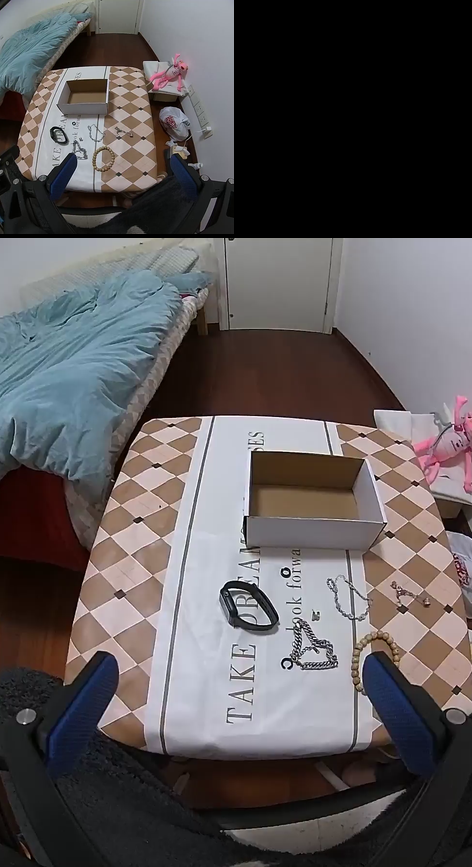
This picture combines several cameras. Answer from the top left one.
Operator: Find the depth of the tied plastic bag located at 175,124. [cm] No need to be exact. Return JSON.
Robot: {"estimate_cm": 70}
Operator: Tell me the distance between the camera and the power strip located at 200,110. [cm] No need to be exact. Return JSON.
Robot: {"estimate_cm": 65}
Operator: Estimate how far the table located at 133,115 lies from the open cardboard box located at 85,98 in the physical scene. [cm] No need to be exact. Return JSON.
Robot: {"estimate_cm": 21}
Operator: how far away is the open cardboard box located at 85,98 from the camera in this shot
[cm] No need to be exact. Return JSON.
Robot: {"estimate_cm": 44}
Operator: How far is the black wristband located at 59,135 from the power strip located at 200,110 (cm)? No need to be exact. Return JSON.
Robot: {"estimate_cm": 89}
